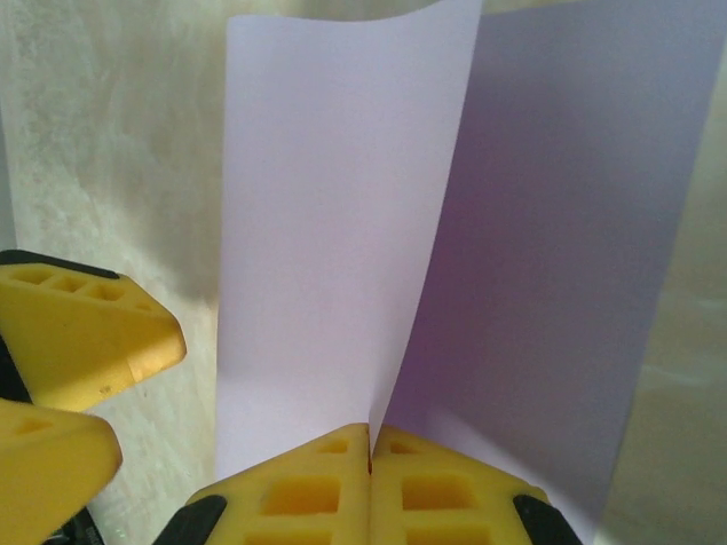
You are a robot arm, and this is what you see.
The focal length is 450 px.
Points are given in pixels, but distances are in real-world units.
Input: Please determine how far apart the spot at [189, 249] and the spot at [404, 39] are.
Output: 130 millimetres
Input: Tell me the depth offset from the spot at [451, 237] to the spot at [131, 514].
Output: 215 millimetres
Input: Going by depth from the camera, is the spot at [472, 152] the nearer one relative to the spot at [189, 249]?
Output: yep
Input: I wonder if the spot at [404, 39] is further away from the camera than the spot at [568, 198].
Output: yep
Input: How far into the scene is the spot at [561, 399], counting from the camera?
Output: 86 millimetres
Input: Judging from the image, how far is the spot at [568, 198] from the spot at [451, 237]?
Output: 26 millimetres
